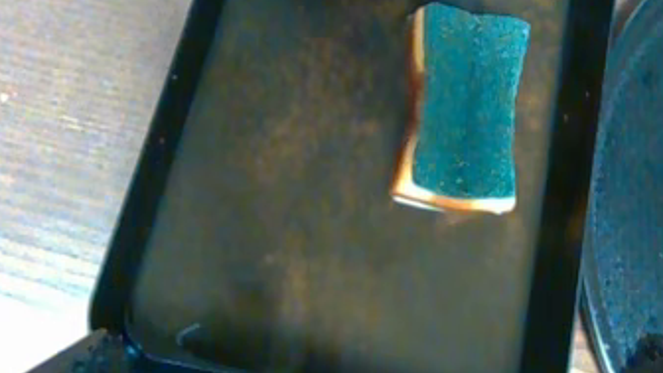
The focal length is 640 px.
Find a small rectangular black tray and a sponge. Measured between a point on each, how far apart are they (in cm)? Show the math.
Small rectangular black tray: at (304, 298), depth ~ 28.4 cm
Sponge: at (454, 176), depth ~ 28.3 cm
Difference in the image plane ~ 8.6 cm
Depth difference = 28.4 - 28.3 = 0.1 cm
Distance = sqrt(difference in the image plane**2 + depth difference**2) = sqrt(8.6**2 + 0.1**2) = 8.6 cm
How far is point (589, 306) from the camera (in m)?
0.30
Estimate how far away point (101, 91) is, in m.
0.29
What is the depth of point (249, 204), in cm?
28.9
